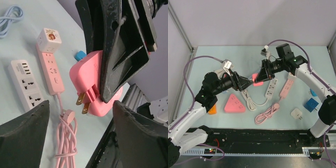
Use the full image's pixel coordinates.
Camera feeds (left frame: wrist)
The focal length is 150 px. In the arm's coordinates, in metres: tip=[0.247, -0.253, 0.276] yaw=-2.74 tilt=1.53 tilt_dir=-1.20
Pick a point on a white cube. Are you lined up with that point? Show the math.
White cube: pixel (49, 38)
Spot straight below the gripper: (11, 155)
Error right in the image ~ 0.006 m
Error up in the image ~ 0.314 m
Image right, in the arm's axes = (cos(yaw), sin(yaw)) = (cos(-2.74), sin(-2.74)) = (-0.920, -0.391)
Image up, in the arm's axes = (-sin(yaw), cos(yaw)) = (0.391, -0.920)
Move = error right * image right + error up * image up = 0.006 * (-0.920, -0.391) + 0.314 * (0.391, -0.920) = (0.117, -0.291) m
Goal = tip + move = (0.247, -0.253) + (0.117, -0.291) = (0.364, -0.544) m
Distance to move = sqrt(0.117**2 + (-0.291)**2) = 0.314 m
Lined up (within 0.02 m)? 0.314 >= 0.02, so no
